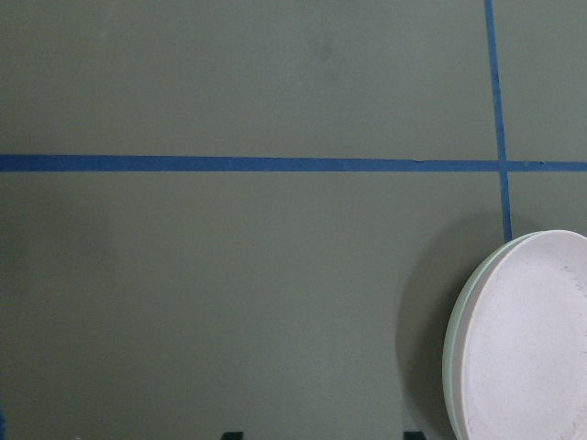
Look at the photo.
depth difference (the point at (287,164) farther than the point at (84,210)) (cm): 5.1
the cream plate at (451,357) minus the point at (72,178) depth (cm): 6.5
